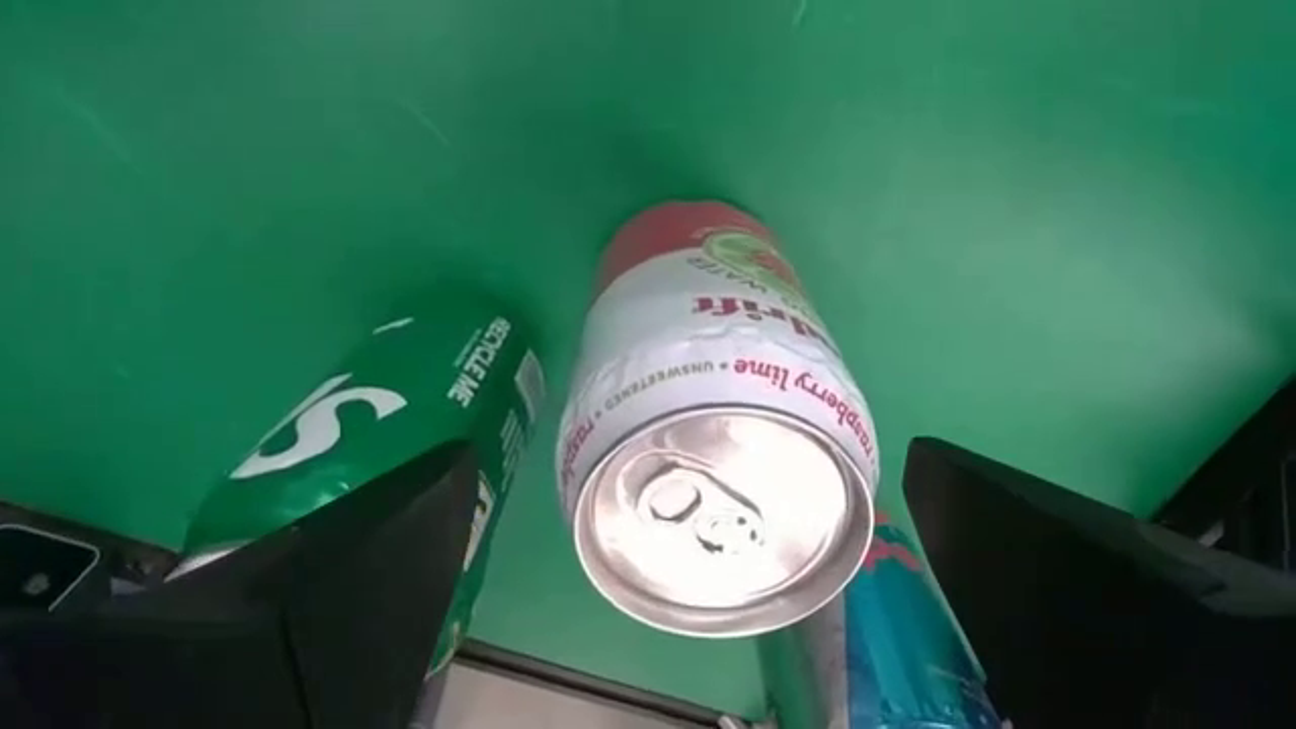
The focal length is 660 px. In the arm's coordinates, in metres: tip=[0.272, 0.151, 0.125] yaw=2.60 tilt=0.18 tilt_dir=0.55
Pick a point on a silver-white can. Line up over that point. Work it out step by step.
Silver-white can: pixel (717, 438)
Spot straight below the gripper: (707, 442)
Gap right in the picture ≈ 0.002 m
Gap up in the picture ≈ 0.001 m
Picture right, in the arm's axes = (cos(yaw), sin(yaw)) = (cos(2.60), sin(2.60)) = (-0.857, 0.516)
Picture up, in the arm's axes = (-sin(yaw), cos(yaw)) = (-0.516, -0.857)
Move = gap right · picture right + gap up · picture up = 0.002 · (-0.857, 0.516) + 0.001 · (-0.516, -0.857) = (-0.002, 0.000) m
New position = tip + move = (0.272, 0.151) + (-0.002, 0.000) = (0.270, 0.151) m
Distance to move = √((-0.002)² + 0.000²) = 0.002 m
Lined up before moving (within 0.02 m)? 0.002 < 0.02, so yes
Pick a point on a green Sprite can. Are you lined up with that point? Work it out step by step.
Green Sprite can: pixel (438, 381)
Spot straight below the gripper: (707, 442)
Gap right in the picture ≈ -0.070 m
Gap up in the picture ≈ -0.020 m, ignoring height (the point only appears above the landing spot because of the viewpoint)
Picture right, in the arm's axes = (cos(yaw), sin(yaw)) = (cos(2.60), sin(2.60)) = (-0.857, 0.516)
Picture up, in the arm's axes = (-sin(yaw), cos(yaw)) = (-0.516, -0.857)
Move = gap right · picture right + gap up · picture up = -0.070 · (-0.857, 0.516) + (-0.020) · (-0.516, -0.857) = (0.070, -0.019) m
New position = tip + move = (0.272, 0.151) + (0.070, -0.019) = (0.342, 0.132) m
Distance to move = √(0.070² + (-0.019)²) = 0.073 m
Lined up (within 0.02 m)? 0.073 ≥ 0.02, so no
